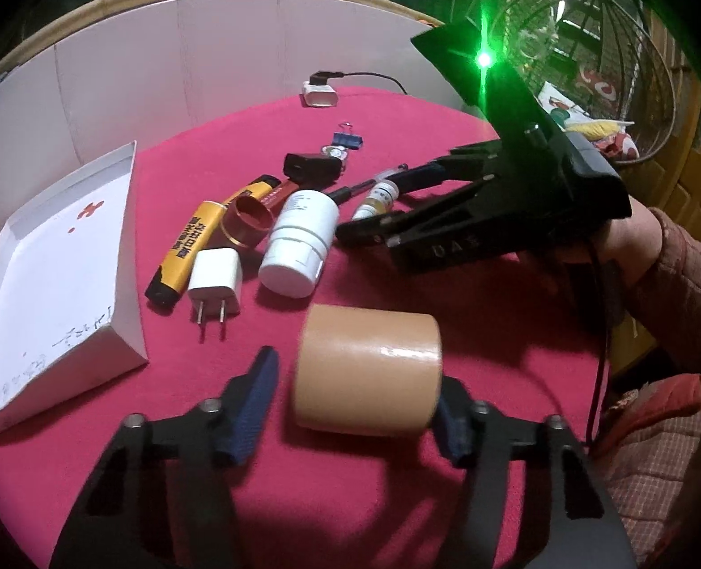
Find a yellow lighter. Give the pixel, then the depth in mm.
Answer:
(189, 252), 149 mm

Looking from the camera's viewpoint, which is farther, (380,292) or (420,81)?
(420,81)

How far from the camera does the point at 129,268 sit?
0.432ft

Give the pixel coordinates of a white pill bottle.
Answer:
(300, 241)

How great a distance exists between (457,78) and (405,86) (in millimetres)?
880

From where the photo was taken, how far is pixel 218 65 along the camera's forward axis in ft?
1.011

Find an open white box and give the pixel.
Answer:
(56, 281)

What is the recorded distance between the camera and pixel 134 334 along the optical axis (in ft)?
0.367

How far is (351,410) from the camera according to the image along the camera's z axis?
0.084 m

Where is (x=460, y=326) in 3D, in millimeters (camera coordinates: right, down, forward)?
(64, 24, 150)

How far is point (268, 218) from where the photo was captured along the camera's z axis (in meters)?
0.154

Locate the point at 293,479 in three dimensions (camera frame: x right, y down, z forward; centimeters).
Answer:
(-2.4, 8.3, 9.5)

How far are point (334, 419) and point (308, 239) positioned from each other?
3.57 inches

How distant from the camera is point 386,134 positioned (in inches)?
12.97

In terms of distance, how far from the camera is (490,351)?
0.141 meters

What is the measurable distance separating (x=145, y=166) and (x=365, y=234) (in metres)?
0.318

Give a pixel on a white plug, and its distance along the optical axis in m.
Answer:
[214,281], 0.127 m

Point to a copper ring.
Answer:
(251, 218)

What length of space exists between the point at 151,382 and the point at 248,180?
0.192 metres

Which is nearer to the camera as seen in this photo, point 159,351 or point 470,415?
point 470,415

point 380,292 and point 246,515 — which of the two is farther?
point 380,292

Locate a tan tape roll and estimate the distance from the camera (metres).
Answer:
(367, 370), 0.085 metres

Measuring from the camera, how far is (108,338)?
9.0cm
